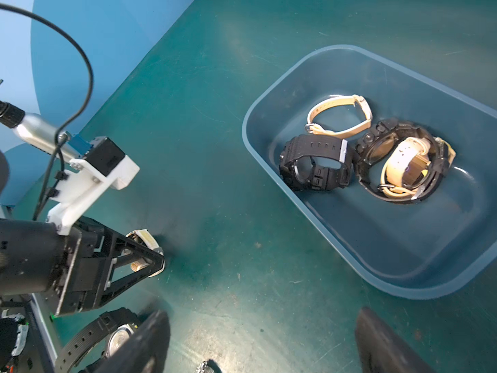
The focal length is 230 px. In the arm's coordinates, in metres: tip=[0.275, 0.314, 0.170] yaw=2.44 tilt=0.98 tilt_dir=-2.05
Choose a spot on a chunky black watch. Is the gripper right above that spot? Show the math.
Chunky black watch: at (303, 174)
Where the gripper would land: (311, 329)
Error right in the picture ≈ 0.009 m (measured in the arm's xy plane; from this camera angle, the point appears left of the landing spot)
Error up in the picture ≈ 0.148 m
Picture right, in the arm's axes = (cos(yaw), sin(yaw)) = (cos(2.44), sin(2.44)) = (-0.764, 0.645)
Picture up, in the arm's axes = (-sin(yaw), cos(yaw)) = (-0.645, -0.764)
Move = error right × picture right + error up × picture up = 0.009 × (-0.764, 0.645) + 0.148 × (-0.645, -0.764) = (-0.102, -0.107) m
New position = tip + move = (0.275, 0.314) + (-0.102, -0.107) = (0.173, 0.207) m
Length of the move = √((-0.102)² + (-0.107)²) = 0.148 m
Lined up (within 0.02 m)? 0.148 ≥ 0.02, so no
